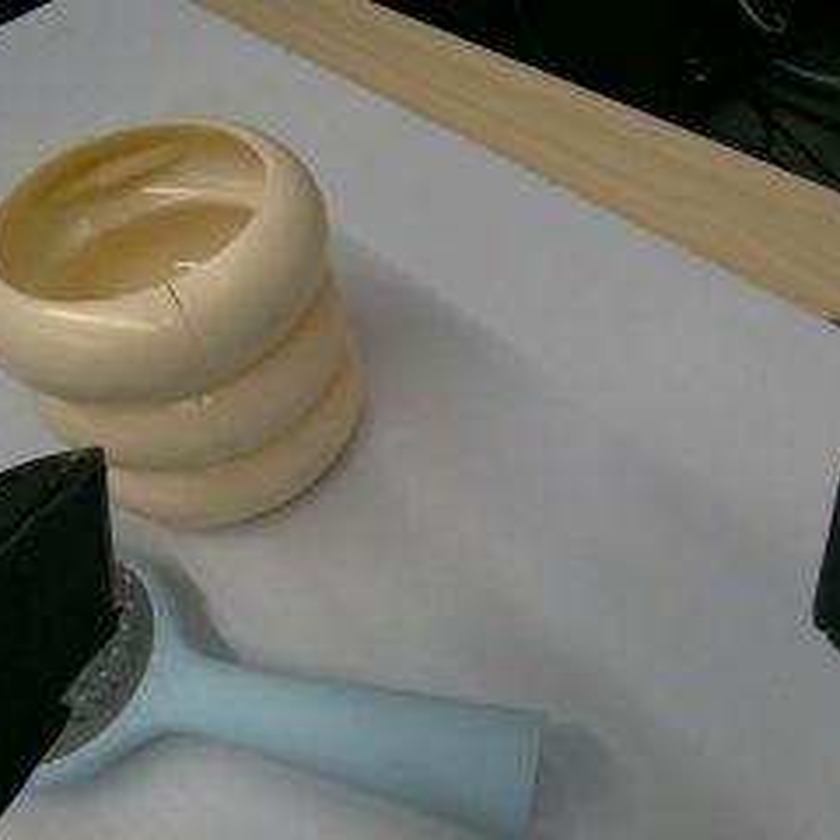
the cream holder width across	12.7 cm
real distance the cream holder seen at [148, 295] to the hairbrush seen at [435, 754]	13.0 cm
